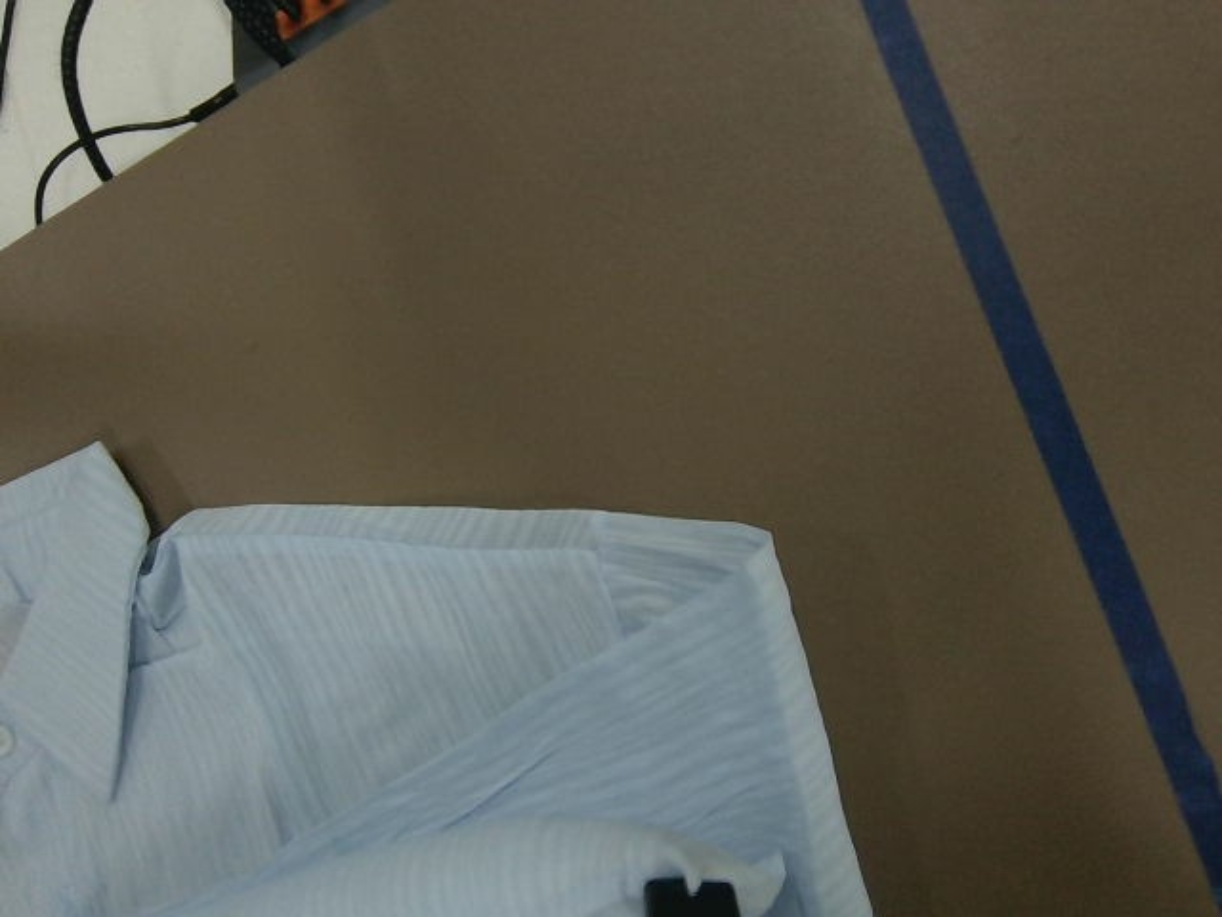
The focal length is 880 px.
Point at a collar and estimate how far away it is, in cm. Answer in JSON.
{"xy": [65, 677], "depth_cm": 30.9}
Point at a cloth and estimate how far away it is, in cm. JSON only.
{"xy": [273, 711], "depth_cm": 28.4}
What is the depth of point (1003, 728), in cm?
21.8
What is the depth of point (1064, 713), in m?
0.214
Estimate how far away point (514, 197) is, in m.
0.261
